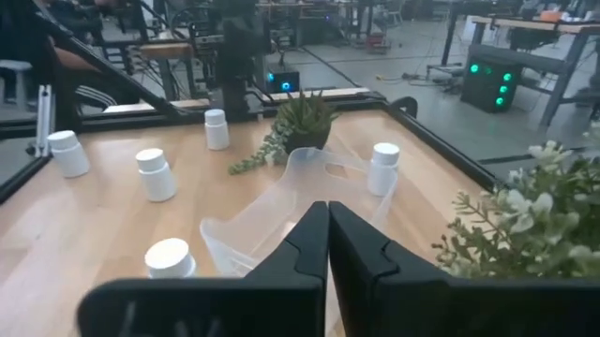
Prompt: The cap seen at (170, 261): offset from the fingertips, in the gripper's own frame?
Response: 12.0 centimetres left, 10.8 centimetres down, 11.6 centimetres forward

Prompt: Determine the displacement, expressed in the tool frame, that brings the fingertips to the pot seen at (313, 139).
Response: 1.2 centimetres right, 8.2 centimetres down, 40.9 centimetres forward

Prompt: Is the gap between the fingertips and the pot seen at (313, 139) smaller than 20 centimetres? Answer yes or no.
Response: no

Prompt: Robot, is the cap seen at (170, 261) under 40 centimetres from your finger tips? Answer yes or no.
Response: yes

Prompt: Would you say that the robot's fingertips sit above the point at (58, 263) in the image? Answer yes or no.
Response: yes

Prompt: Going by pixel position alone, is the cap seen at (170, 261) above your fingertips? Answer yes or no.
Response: no

